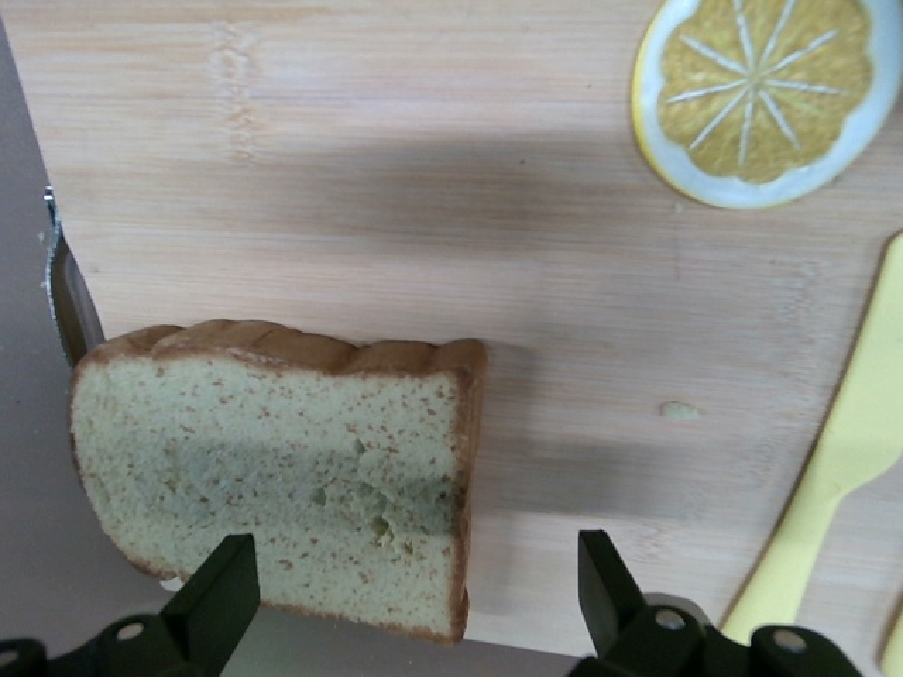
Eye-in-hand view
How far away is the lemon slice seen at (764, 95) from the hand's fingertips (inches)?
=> 5.9 in
